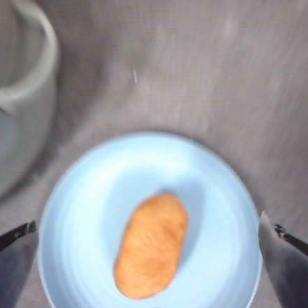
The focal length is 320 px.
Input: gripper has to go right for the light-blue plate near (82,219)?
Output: No
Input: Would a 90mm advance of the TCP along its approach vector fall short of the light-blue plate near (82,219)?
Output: Yes
